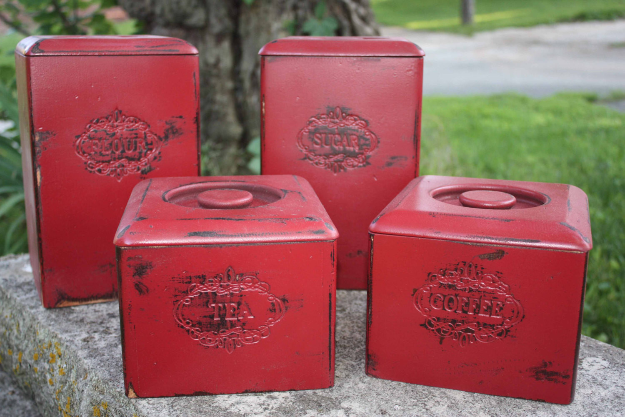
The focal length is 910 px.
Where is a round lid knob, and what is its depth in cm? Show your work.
Position in the image: (487, 199)
Edge pixels: (459, 197), (516, 201)
Span in pixels = sqrt((516 - 459)^2 + (201 - 197)^2) = 57 px
Real span: about 4.7 cm
Depth = focal length * real span / span in pixels = 910 * 4.7 / 57 = 75.0 cm
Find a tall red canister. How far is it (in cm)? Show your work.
Position in the image: (97, 148)
Edge pixels: (51, 305), (129, 37)
Span in pixels = sqrt((129 - 51)^2 + (305 - 37)^2) = 279 px
Real span: about 26.1 cm
Depth = focal length * real span / span in pixels = 910 * 26.1 / 279 = 85.1 cm
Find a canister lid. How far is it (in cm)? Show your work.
Position in the image: (489, 213)
Edge pixels: (386, 207), (588, 219)
Span in pixels = sqrt((588 - 386)^2 + (219 - 207)^2) = 202 px
Real span: about 16.1 cm
Depth = focal length * real span / span in pixels = 910 * 16.1 / 202 = 72.5 cm
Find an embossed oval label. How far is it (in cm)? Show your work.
Position in the image: (228, 310)
Edge pixels: (173, 314), (283, 307)
Span in pixels = sqrt((283 - 173)^2 + (314 - 307)^2) = 110 px
Real span: about 8.6 cm
Depth = focal length * real span / span in pixels = 910 * 8.6 / 110 = 71.1 cm
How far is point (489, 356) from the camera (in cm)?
71.8
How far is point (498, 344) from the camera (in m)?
0.713
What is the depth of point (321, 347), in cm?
73.1
